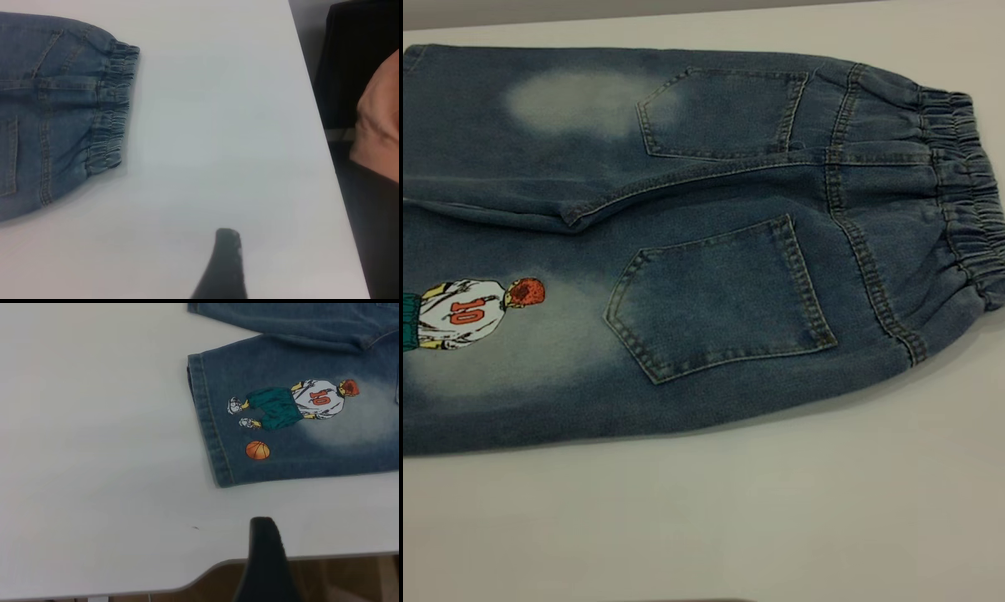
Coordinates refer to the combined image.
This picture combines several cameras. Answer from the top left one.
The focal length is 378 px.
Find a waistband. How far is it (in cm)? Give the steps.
Location: (111, 106)
Endpoints: (97, 107), (127, 112)
Size in pixels = sqrt((127 - 97)^2 + (112 - 107)^2) = 30 px
Real size ≈ 3.9 cm
Depth = focal length * real size / size in pixels = 378 * 3.9 / 30 = 49.1 cm
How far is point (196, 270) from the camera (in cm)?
38.5
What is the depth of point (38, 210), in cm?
42.7
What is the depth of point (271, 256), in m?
0.390
